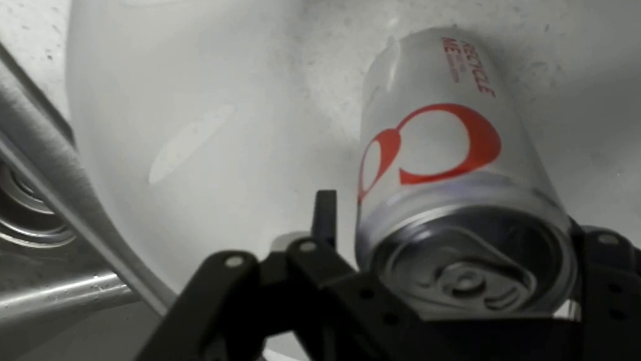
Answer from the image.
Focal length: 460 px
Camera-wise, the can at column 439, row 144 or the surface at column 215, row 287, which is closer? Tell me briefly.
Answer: The surface at column 215, row 287 is nearer.
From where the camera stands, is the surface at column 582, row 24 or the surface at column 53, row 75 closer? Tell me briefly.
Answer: The surface at column 582, row 24, it seems.
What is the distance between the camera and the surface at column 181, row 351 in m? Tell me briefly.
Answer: About 0.088m.
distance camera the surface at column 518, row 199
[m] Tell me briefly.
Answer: It's 0.114m away.
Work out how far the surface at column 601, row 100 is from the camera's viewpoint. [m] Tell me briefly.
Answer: Maybe 0.196m.
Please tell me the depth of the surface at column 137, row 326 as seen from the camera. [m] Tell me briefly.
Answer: Depth: 0.445m.
